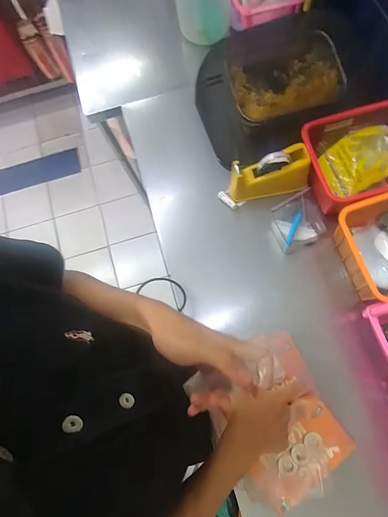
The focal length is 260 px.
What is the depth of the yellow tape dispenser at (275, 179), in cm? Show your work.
Opposite edges: (228, 189), (310, 163)
True size ≈ 21.5 cm
Size in pixels = √((310 - 228)² + (189 - 163)²) = 86 px
Depth = focal length · true size / size in pixels = 260 · 21.5 / 86 = 65.0 cm
